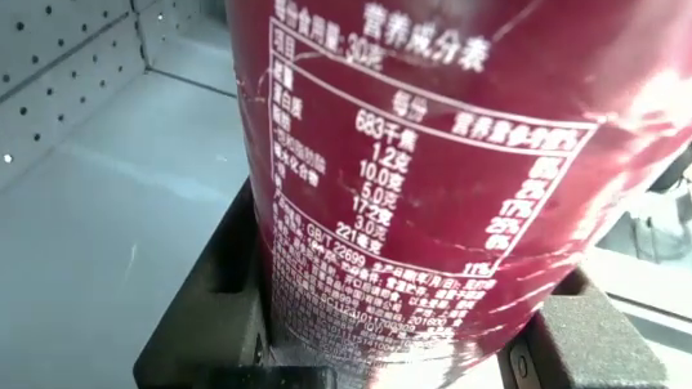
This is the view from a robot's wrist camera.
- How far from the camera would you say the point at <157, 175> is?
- 12.2 inches.
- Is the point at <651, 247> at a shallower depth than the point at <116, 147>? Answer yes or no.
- No.
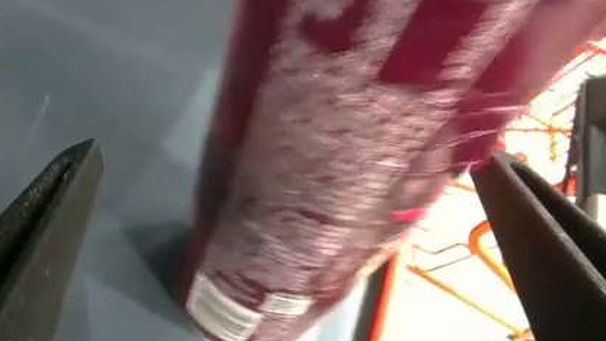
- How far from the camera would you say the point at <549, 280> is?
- 3.9 inches.
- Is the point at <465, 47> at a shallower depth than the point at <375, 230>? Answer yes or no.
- Yes.
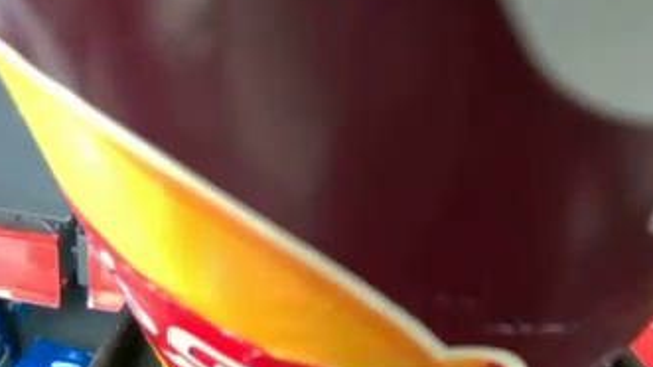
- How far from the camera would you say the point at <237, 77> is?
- 1.5 inches.
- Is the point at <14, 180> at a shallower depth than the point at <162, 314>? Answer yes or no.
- No.
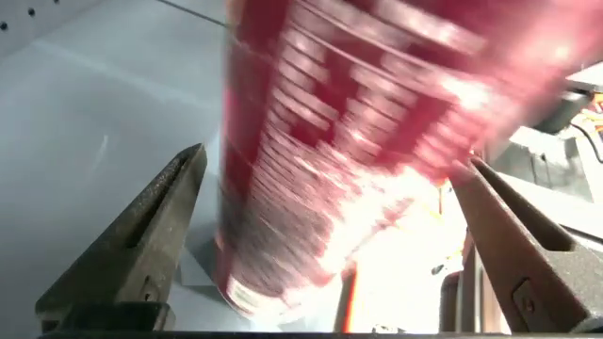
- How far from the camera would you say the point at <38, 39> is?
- 9.1 inches.
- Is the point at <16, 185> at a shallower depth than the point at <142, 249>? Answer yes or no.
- No.
